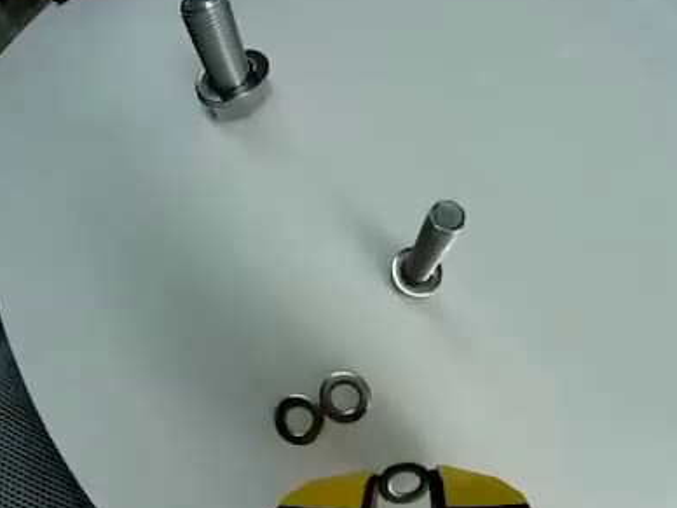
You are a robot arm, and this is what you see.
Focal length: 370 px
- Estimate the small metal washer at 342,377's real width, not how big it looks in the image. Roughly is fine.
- 2 centimeters
